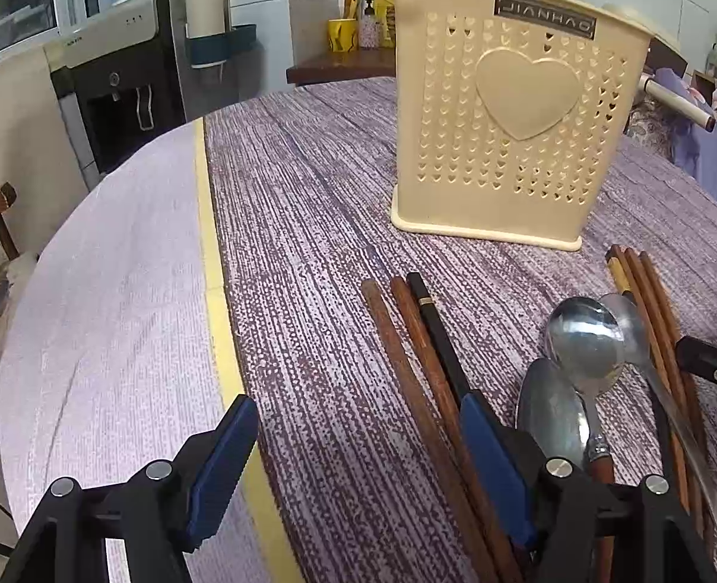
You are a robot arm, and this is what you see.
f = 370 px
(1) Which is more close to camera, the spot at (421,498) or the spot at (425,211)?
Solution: the spot at (421,498)
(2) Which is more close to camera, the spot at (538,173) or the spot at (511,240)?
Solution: the spot at (538,173)
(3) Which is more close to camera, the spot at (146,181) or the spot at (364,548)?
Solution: the spot at (364,548)
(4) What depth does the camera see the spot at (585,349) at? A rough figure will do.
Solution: about 137 mm
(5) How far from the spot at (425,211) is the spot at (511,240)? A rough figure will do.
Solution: about 59 mm
